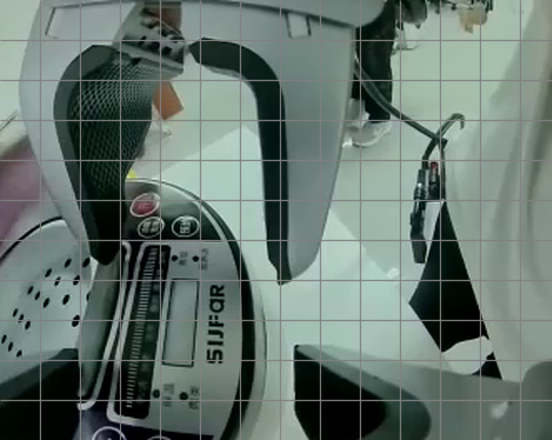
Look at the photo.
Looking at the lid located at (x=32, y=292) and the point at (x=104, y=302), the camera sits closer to the point at (x=104, y=302).
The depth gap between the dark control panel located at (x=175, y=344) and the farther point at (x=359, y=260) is 24.0 centimetres.
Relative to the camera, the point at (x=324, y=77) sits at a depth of 8.8 centimetres.
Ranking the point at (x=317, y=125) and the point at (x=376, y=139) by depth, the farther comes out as the point at (x=376, y=139).
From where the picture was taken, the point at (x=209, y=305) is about 10.5 centimetres away.
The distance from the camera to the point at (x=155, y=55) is 10.9 centimetres.
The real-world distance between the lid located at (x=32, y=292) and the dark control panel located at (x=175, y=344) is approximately 25.4 centimetres.
